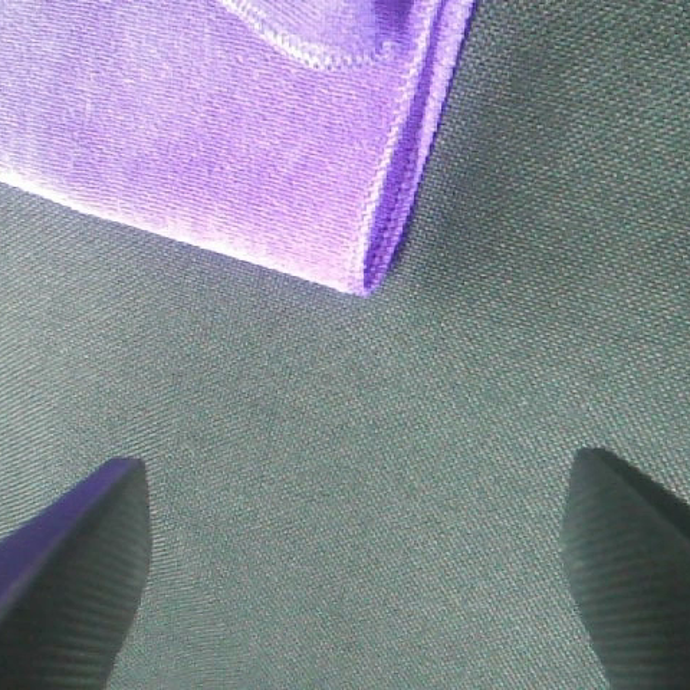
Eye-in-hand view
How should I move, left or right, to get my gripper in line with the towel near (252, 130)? Left.
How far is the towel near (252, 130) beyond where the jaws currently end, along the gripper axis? About 13.5 cm.
